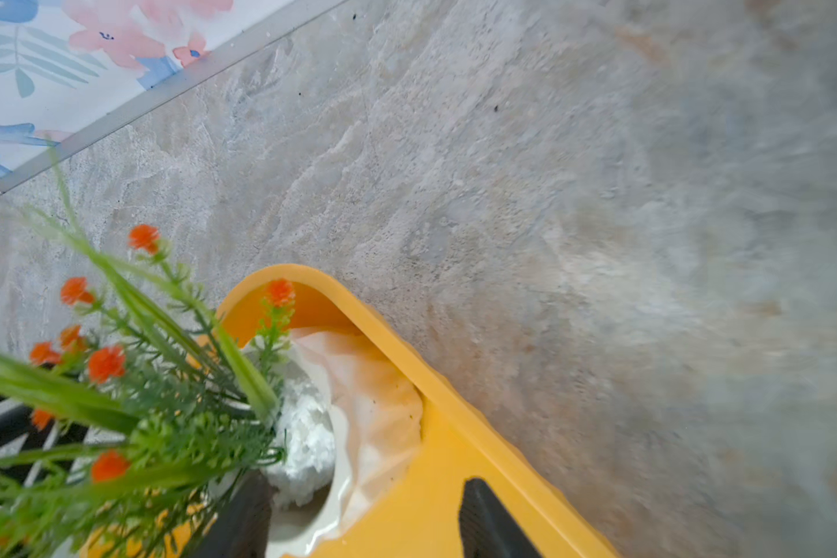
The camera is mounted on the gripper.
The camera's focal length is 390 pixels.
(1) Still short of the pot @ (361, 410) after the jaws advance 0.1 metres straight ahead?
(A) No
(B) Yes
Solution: (A) No
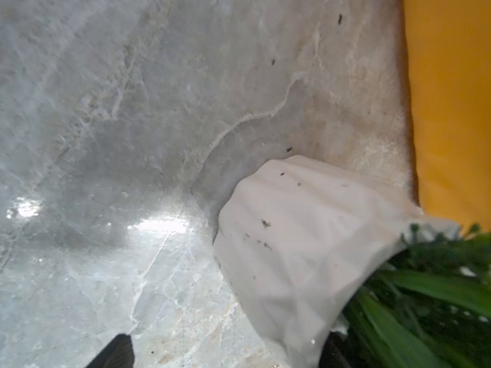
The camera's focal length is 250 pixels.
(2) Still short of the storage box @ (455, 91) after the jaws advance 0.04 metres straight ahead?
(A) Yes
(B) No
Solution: (A) Yes
